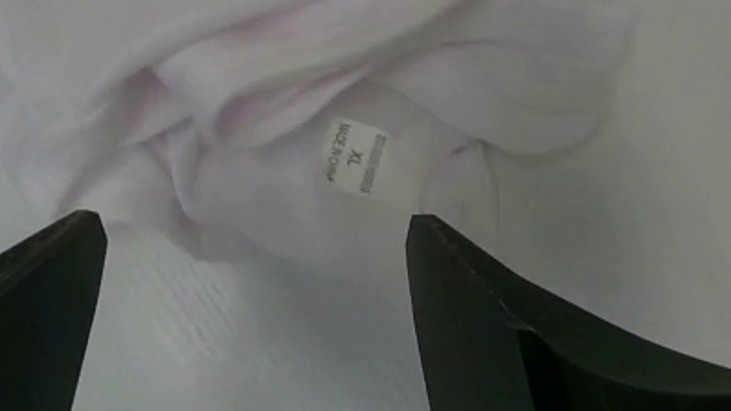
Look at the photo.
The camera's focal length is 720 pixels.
To get my fingers lined up with the cloth at x=157, y=30, which way and how far do I move sideways, in mm?
left: 31 mm
remaining fingertip advance to the cloth at x=157, y=30, in mm?
77 mm
